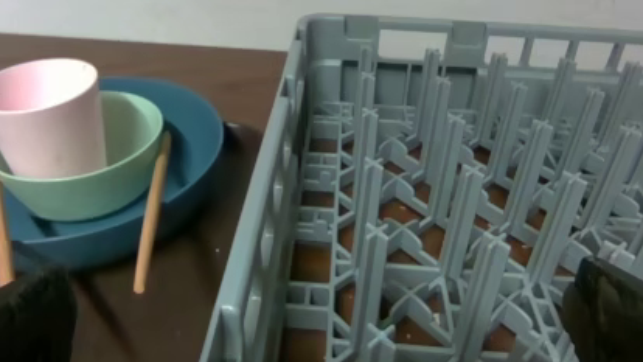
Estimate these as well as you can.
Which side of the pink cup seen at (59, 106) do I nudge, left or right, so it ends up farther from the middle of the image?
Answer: Right
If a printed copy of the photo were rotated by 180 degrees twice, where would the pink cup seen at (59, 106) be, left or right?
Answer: Left
